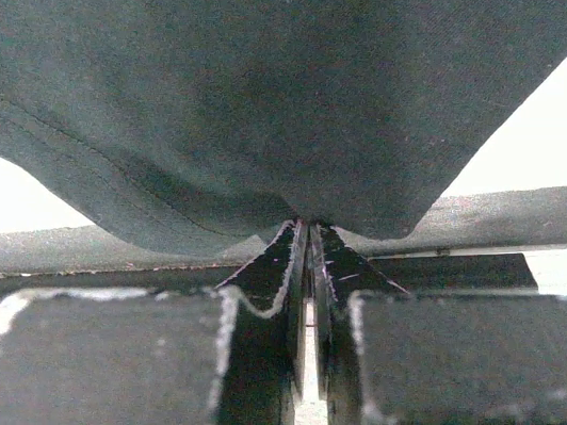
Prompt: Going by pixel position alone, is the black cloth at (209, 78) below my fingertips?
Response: no

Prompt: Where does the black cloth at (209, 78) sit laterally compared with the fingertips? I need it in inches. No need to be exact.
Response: left 1

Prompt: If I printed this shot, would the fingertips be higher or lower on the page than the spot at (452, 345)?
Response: higher

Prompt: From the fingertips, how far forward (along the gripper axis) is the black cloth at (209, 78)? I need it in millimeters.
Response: 16

